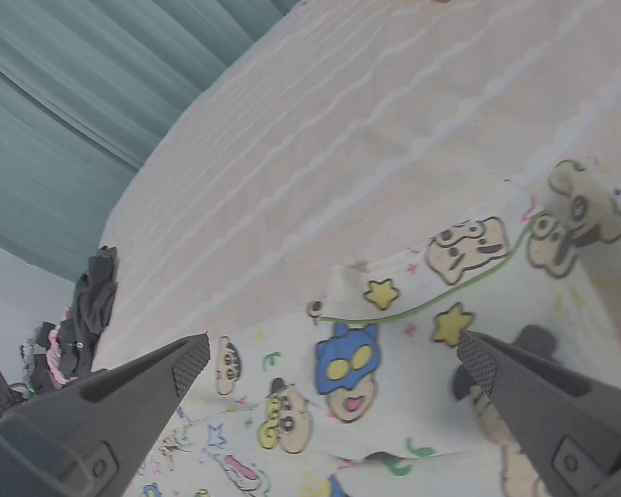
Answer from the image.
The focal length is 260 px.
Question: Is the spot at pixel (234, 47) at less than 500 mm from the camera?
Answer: No

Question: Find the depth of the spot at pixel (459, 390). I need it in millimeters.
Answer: 98

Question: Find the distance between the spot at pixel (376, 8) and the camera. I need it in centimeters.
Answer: 33.5

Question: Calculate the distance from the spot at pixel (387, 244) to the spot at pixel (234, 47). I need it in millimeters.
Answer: 1466

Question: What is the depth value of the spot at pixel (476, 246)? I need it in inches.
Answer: 5.3

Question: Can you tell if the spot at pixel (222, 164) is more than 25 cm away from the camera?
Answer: Yes

